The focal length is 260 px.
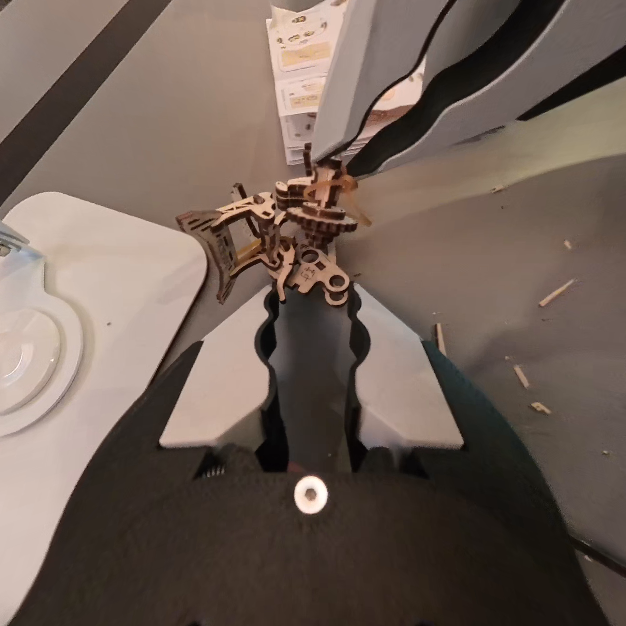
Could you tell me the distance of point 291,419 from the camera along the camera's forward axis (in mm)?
145

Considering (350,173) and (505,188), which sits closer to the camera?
(350,173)

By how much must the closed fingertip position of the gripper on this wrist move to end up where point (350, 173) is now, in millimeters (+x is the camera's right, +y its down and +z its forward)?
(16, -46, -36)

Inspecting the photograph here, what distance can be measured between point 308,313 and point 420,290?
0.070 metres

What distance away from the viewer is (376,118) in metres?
0.188

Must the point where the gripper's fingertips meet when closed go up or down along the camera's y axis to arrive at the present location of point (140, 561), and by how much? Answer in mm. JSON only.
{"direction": "down", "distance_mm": 55}

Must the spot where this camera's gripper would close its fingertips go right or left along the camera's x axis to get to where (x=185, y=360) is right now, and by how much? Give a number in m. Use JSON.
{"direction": "left", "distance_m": 0.041}

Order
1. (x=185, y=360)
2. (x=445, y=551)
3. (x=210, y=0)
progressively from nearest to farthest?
(x=445, y=551) < (x=185, y=360) < (x=210, y=0)

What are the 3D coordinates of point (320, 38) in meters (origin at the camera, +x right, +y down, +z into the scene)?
(0.006, -0.235, 0.225)

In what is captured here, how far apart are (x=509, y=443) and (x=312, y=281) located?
101 millimetres

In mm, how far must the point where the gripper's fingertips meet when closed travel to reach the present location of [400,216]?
81

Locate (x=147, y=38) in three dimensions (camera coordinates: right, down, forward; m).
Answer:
(-0.160, -0.265, 0.254)

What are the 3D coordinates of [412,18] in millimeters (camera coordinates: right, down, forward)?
(24, -72, 65)

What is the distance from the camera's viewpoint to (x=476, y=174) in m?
0.183

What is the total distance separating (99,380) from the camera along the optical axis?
155 mm

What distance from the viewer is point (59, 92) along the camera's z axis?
9.44 inches

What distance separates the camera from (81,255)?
0.182 meters

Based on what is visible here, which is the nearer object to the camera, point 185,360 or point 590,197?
point 185,360

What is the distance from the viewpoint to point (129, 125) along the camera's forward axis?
8.70 inches

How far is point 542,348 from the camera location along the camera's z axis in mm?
146

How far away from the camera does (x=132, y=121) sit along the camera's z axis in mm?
222

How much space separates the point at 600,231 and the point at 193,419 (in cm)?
24.3

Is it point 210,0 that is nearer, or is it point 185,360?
point 185,360

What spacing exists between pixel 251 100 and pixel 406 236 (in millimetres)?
177

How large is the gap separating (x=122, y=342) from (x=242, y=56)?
10.50 inches

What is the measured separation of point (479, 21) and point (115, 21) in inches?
14.56

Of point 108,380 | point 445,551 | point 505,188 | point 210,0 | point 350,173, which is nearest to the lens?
point 445,551
